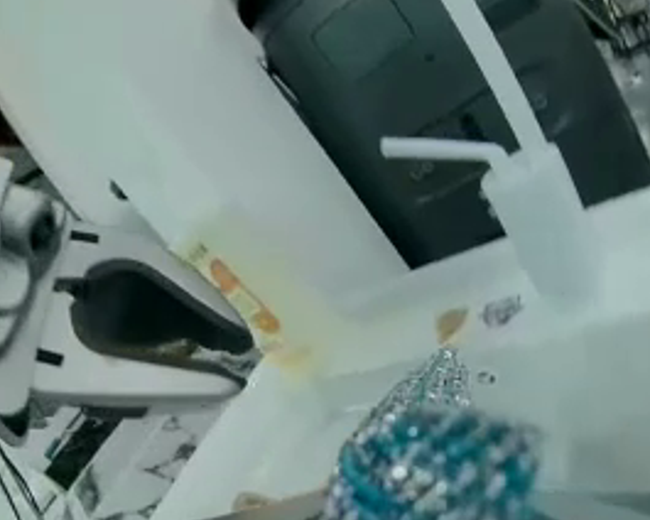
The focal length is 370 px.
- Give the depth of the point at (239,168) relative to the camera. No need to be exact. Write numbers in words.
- Fifty-five centimetres.
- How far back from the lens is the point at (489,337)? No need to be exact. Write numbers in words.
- Twenty-seven centimetres.
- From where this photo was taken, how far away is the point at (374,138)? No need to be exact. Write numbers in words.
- Sixty-seven centimetres.
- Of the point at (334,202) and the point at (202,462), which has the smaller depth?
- The point at (202,462).
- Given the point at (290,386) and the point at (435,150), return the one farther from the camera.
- The point at (290,386).
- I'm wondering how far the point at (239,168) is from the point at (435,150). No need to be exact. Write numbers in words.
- Thirty-eight centimetres.
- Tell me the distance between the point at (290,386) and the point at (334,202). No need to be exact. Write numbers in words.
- Thirty-three centimetres.
